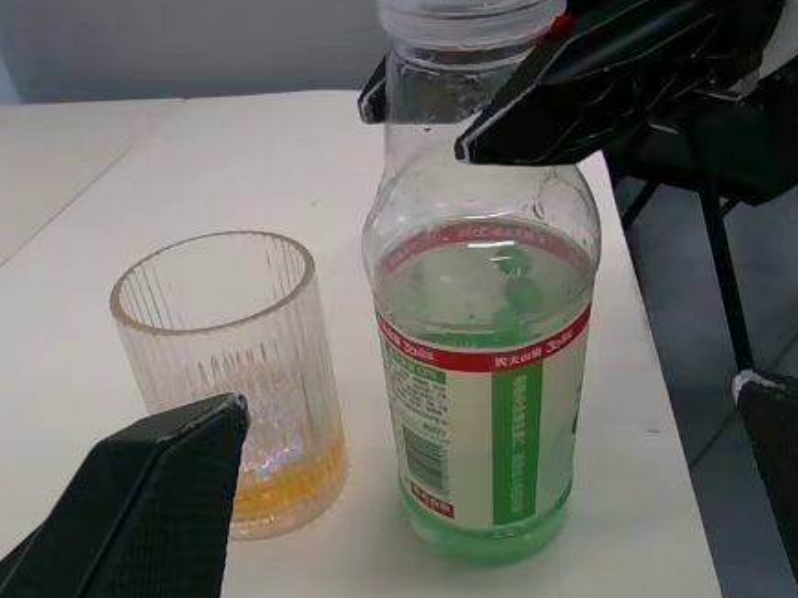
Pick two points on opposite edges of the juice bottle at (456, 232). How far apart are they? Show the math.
Actual span ≈ 6.1 cm
Opposite edges: (364, 232), (598, 232)
Span in the image = 598 - 364 = 234 px
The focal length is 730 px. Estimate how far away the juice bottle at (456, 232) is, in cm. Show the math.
Distance from the camera = focal length × actual span / span in the image = 730 × 6.1 / 234 = 19.0 cm
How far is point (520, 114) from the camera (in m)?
0.147
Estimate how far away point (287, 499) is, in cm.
25.7
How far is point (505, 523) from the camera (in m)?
0.237
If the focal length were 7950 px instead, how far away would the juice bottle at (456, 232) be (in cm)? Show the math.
Distance from the camera = focal length × actual span / span in the image = 7950 × 6.1 / 234 = 207.2 cm
